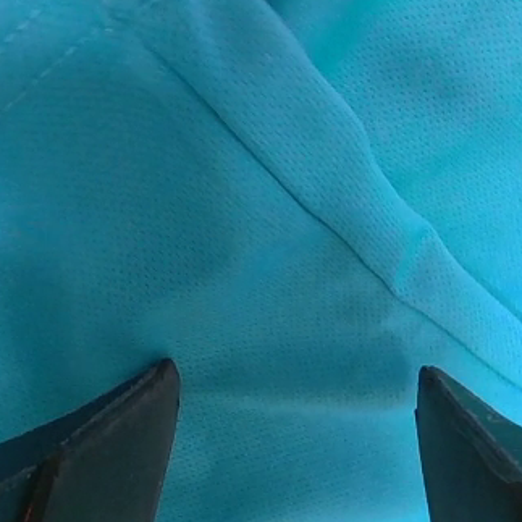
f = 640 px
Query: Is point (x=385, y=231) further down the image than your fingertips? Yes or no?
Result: No.
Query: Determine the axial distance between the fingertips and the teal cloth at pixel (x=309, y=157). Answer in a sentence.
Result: Measured along the approach axis, the fingertips are short of the teal cloth at pixel (x=309, y=157) by 2.8cm.
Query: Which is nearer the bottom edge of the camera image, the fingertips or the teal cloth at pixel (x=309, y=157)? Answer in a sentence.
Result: The fingertips are closer to the bottom edge than the teal cloth at pixel (x=309, y=157).
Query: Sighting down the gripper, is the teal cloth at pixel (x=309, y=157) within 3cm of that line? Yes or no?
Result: no
